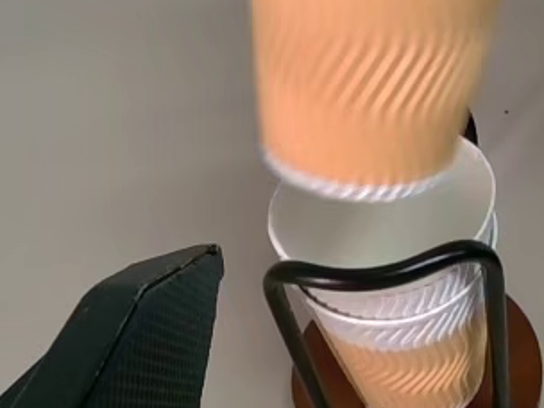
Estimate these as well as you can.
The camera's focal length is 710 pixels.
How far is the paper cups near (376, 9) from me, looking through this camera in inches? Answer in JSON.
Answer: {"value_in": 6.2}
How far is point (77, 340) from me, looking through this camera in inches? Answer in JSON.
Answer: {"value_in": 2.9}
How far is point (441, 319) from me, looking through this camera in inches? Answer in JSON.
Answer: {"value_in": 8.5}
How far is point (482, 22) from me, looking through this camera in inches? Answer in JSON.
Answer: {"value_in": 6.6}
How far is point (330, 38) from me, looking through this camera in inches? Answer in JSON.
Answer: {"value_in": 6.5}
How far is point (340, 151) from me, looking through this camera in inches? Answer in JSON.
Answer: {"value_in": 7.2}
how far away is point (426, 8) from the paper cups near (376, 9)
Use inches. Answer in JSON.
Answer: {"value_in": 0.5}
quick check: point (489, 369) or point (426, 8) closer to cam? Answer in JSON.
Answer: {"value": "point (426, 8)"}
